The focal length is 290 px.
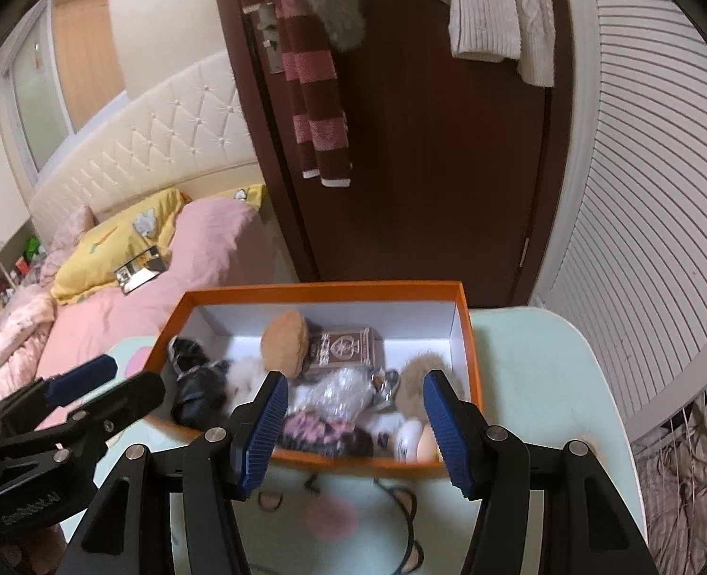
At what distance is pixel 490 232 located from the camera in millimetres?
755

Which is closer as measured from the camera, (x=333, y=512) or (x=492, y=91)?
(x=333, y=512)

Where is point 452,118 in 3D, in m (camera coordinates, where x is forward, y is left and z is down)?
(0.564, -0.227, -0.393)

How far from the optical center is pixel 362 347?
22.8cm

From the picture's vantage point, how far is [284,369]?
0.691ft

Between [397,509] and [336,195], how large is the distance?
2.414 ft

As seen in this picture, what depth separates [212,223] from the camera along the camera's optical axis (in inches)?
25.93

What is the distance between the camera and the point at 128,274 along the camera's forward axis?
1.892 feet

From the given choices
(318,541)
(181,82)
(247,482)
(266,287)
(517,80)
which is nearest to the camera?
(247,482)

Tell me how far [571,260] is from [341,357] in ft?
2.400

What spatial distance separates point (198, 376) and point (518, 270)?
2.985 feet

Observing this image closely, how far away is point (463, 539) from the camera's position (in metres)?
0.123

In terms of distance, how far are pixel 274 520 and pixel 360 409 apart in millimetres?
105

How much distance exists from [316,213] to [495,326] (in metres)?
0.666

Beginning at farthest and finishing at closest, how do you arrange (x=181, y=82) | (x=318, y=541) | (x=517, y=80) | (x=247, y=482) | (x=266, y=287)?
(x=181, y=82), (x=517, y=80), (x=266, y=287), (x=318, y=541), (x=247, y=482)

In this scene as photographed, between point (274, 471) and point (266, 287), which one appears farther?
point (266, 287)

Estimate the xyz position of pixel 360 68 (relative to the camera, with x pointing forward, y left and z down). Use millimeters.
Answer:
(513, -15, -486)

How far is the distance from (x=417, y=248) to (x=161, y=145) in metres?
0.869

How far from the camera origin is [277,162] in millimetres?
700

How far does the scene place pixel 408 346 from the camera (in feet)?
0.802

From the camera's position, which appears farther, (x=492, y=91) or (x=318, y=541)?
(x=492, y=91)

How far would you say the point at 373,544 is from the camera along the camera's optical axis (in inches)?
5.17

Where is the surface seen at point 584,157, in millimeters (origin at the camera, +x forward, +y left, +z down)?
(480, -547, -319)
